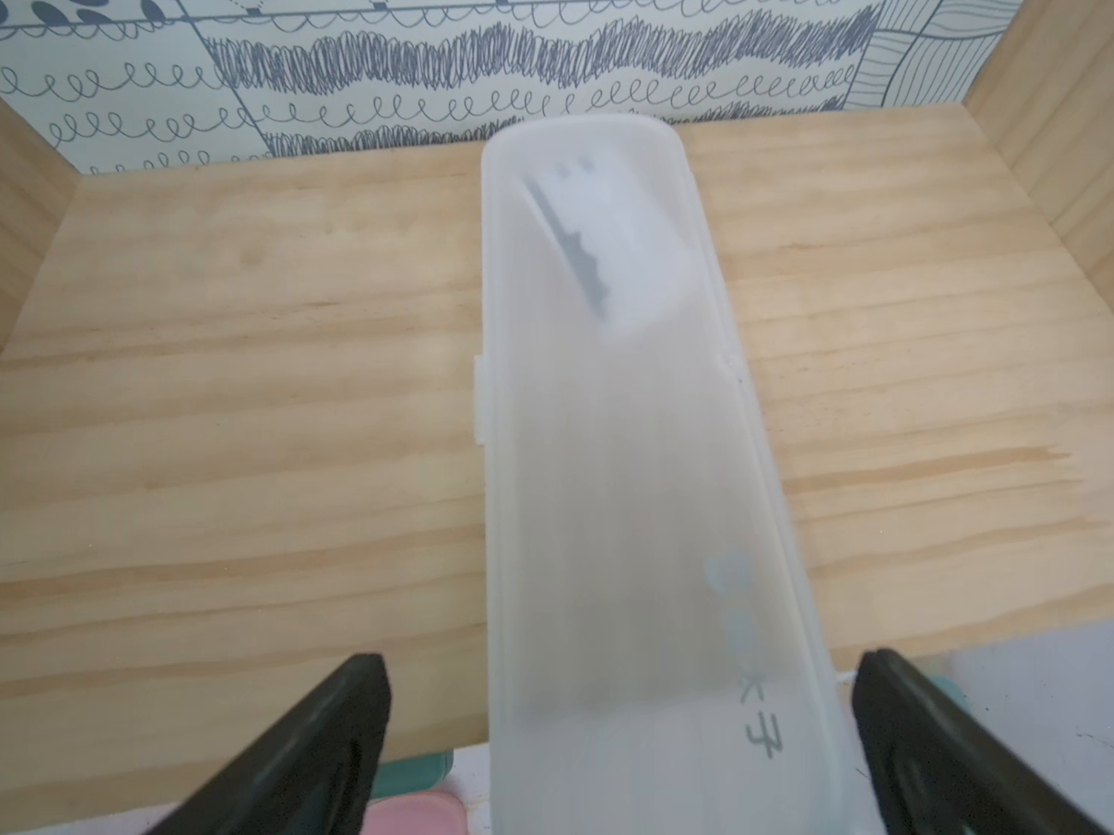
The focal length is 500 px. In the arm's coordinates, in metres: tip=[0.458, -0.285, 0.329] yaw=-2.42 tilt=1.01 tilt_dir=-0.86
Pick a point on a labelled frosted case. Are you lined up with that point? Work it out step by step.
Labelled frosted case: pixel (667, 729)
Spot straight below the gripper: (621, 682)
Error right in the image ~ 0.009 m
Error up in the image ~ -0.008 m
Image right, in the arm's axes = (cos(yaw), sin(yaw)) = (cos(-2.42), sin(-2.42)) = (-0.751, -0.661)
Image up, in the arm's axes = (-sin(yaw), cos(yaw)) = (0.661, -0.751)
Move = error right * image right + error up * image up = 0.009 * (-0.751, -0.661) + (-0.008) * (0.661, -0.751) = (-0.012, 0.000) m
Target = tip + move = (0.458, -0.285) + (-0.012, 0.000) = (0.446, -0.285) m
Distance to move = sqrt((-0.012)**2 + 0.000**2) = 0.012 m
Lined up (within 0.02 m)? 0.012 < 0.02, so yes
